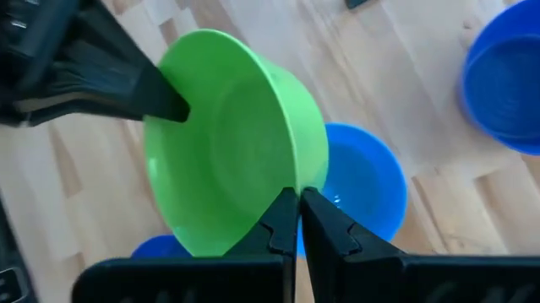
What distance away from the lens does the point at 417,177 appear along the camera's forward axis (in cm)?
25.3

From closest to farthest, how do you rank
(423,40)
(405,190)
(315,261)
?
(315,261), (405,190), (423,40)

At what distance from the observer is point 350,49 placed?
0.264 m

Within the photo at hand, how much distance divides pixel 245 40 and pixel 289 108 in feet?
0.715

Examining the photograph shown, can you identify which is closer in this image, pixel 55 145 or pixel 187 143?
pixel 187 143

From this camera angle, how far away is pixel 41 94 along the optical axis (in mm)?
111

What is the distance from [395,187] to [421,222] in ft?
0.179

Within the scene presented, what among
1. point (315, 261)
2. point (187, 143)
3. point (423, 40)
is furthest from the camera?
point (423, 40)

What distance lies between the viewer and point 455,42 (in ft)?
0.794

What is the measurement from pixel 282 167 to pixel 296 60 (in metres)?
0.167

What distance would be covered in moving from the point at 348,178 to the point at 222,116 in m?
0.151

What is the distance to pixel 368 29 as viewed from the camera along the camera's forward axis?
26.0 cm

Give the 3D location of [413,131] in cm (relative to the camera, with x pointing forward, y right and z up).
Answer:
(25.3, 13.4, 1.9)

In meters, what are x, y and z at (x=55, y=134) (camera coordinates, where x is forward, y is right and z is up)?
(0.356, -0.277, 0.022)

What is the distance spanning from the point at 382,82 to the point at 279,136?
6.43 inches

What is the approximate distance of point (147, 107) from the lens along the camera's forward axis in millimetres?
141

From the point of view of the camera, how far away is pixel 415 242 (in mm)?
255

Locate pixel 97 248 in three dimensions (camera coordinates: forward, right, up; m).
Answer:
(0.345, -0.217, -0.122)

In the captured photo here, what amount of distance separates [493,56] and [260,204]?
0.240 m

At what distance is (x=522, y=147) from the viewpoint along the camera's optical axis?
0.734 feet

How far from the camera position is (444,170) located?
24.7 cm

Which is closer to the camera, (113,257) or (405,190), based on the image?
(405,190)

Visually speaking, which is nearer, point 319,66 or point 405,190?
point 405,190
